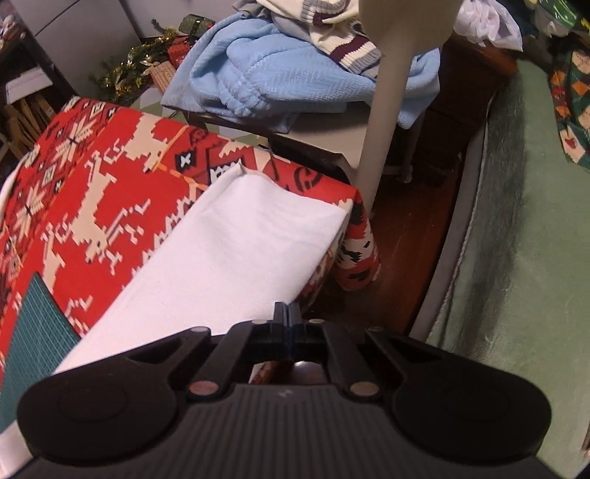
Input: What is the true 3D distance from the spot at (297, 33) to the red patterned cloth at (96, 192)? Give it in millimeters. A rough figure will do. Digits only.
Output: 328
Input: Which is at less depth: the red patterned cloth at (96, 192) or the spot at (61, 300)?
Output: spot at (61, 300)
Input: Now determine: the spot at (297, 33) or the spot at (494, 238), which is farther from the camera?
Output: spot at (494, 238)
